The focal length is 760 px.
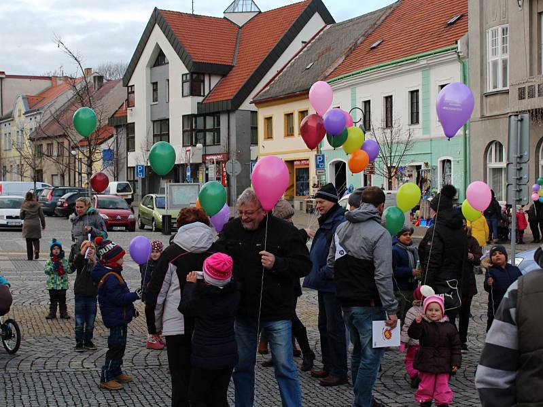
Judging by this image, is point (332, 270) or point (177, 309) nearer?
point (177, 309)

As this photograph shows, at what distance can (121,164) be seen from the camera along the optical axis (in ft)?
193

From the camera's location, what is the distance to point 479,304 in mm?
12428

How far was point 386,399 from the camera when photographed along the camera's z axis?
693 cm

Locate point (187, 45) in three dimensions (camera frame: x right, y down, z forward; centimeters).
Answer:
(-560, -1047, 5028)

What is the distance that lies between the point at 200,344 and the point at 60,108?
2748 inches

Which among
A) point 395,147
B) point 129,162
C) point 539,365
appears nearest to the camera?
point 539,365

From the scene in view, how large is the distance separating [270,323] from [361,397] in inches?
41.9

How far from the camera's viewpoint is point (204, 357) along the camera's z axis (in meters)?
5.39

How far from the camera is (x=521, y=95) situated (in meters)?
23.7

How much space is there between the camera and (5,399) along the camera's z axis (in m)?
6.87

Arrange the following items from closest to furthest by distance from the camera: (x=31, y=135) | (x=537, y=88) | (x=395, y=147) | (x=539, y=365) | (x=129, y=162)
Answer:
(x=539, y=365) < (x=537, y=88) < (x=395, y=147) < (x=129, y=162) < (x=31, y=135)

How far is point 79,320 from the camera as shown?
8.75m

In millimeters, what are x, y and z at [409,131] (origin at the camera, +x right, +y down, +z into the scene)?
(5697, -2975, 31263)

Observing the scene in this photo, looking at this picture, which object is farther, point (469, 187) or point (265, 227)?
point (469, 187)

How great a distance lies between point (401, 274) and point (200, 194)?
2417 millimetres

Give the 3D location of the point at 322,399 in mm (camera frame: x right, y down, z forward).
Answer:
(469, 1801, 6965)

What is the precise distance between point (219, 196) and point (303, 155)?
32000 millimetres

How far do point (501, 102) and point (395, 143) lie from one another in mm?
7024

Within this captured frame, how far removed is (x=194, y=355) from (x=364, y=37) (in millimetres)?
34779

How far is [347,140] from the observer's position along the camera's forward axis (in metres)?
11.1

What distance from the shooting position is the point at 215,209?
8.67m

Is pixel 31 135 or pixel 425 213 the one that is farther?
pixel 31 135
